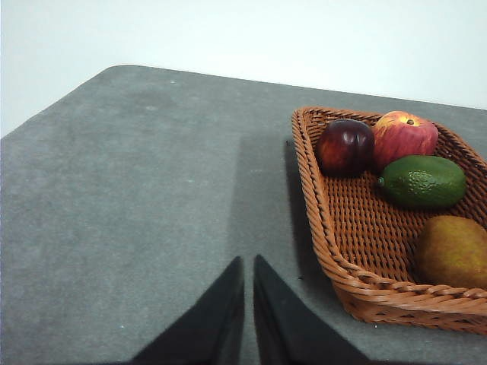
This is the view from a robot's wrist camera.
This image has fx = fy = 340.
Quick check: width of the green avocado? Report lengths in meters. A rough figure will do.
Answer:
0.05 m
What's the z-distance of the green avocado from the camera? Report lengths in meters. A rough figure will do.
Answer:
0.33 m
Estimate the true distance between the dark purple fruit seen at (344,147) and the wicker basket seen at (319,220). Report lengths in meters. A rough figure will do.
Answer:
0.15 m
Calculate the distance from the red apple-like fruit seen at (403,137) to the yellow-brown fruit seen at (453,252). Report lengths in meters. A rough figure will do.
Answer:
0.16 m
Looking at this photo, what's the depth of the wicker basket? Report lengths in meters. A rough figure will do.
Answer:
0.24 m
